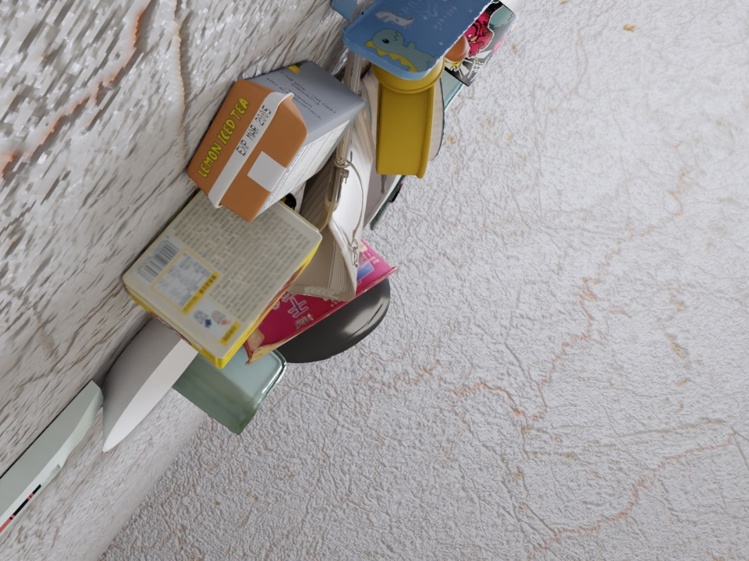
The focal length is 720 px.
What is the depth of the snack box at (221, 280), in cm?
47.6
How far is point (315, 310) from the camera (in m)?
0.67
